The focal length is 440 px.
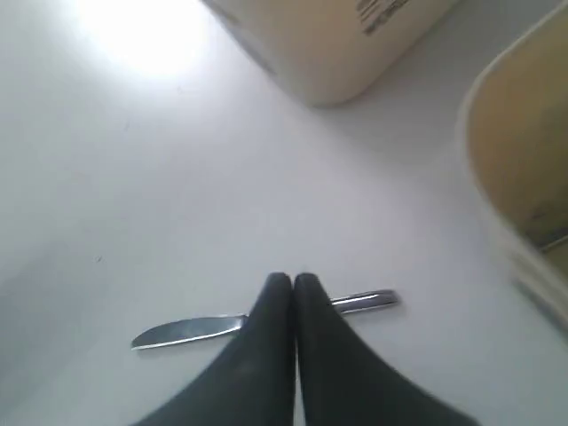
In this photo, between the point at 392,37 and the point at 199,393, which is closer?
the point at 199,393

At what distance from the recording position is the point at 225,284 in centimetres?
33.8

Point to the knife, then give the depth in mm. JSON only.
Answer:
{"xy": [182, 331], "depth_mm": 336}

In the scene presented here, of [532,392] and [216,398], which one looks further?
[532,392]

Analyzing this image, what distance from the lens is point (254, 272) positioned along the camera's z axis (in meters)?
0.333

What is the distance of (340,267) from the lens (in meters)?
0.309

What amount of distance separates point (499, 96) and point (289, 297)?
0.504ft

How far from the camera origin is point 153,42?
0.509 meters

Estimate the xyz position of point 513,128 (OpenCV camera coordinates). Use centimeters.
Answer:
(11.3, -3.3, 21.7)

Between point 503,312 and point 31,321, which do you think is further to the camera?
point 31,321

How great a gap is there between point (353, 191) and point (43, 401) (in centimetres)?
30.4

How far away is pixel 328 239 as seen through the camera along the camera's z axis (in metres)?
0.322

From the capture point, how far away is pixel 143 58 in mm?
504

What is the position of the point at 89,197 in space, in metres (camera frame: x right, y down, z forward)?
(-0.193, 0.003, 0.439)

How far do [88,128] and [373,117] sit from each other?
31.7 cm

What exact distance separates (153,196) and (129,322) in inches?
4.47

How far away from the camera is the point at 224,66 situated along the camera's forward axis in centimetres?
44.8

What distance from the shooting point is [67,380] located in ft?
1.177
